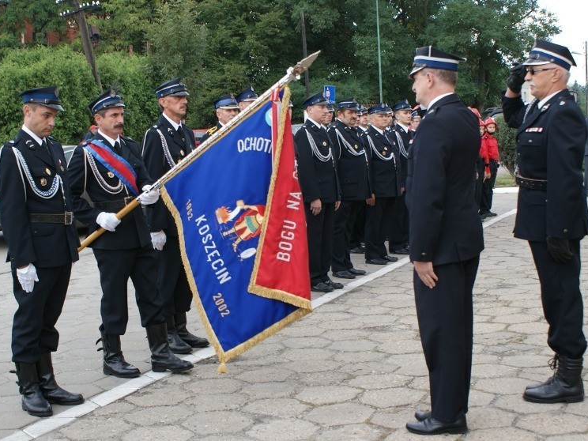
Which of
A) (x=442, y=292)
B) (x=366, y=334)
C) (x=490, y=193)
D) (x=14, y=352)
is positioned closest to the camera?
(x=442, y=292)

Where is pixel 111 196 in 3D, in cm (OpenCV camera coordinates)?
(-131, -17, 536)

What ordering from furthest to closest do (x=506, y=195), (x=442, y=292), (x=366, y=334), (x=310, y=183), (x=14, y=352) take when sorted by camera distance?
(x=506, y=195)
(x=310, y=183)
(x=366, y=334)
(x=14, y=352)
(x=442, y=292)

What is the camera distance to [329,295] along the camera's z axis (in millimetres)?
7758

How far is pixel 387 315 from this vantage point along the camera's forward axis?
6770 mm

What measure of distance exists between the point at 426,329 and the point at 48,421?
236 centimetres

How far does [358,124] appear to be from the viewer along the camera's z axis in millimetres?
10273

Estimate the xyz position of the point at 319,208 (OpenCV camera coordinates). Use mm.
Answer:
(279, -133, 8094)

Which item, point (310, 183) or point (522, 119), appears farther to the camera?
point (310, 183)

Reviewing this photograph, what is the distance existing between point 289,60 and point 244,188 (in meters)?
42.0

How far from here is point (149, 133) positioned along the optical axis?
5926 mm

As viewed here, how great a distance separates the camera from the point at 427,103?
4.00m

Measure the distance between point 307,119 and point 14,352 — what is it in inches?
184

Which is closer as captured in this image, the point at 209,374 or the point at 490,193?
the point at 209,374

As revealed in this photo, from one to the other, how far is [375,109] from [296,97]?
3366 centimetres

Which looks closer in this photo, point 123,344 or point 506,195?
point 123,344

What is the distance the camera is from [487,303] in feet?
23.1

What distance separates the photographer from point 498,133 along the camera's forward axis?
21109mm

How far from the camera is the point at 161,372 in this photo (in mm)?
5383

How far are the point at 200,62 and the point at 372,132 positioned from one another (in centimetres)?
2556

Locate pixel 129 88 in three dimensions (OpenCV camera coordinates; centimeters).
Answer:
(-729, -583, 3300)

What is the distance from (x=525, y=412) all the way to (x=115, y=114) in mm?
3409

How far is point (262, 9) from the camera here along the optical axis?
45.5 meters
